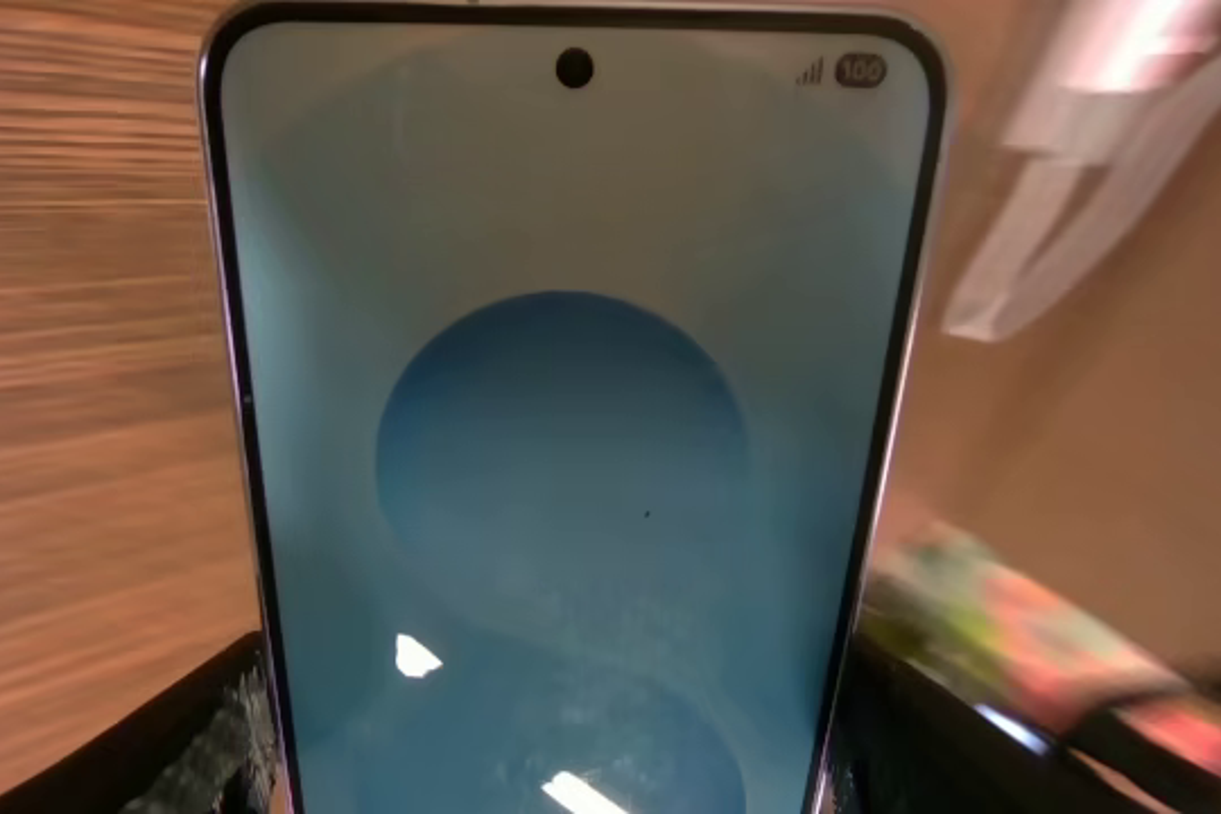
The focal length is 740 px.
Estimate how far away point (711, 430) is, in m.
0.078
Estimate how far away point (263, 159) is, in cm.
6.9
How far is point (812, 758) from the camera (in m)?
0.088
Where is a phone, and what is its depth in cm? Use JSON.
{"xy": [575, 206], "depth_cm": 7.1}
